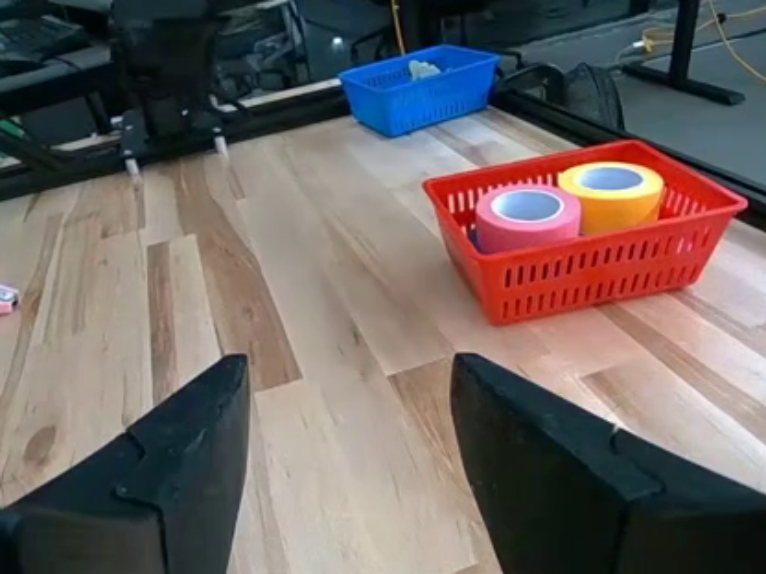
Q1. is the pink roll at pixel (525, 212) thinner than 0.093 meters across
A1. yes

Q2. Taking depth into account, what's the distance between the pink roll at pixel (525, 212) and the red basket at pixel (534, 282)? (Unit: meters)
A2. about 0.050 meters

Q3. Depth estimate for the red basket at pixel (534, 282), please. (Unit: meters)
A3. about 0.338 meters

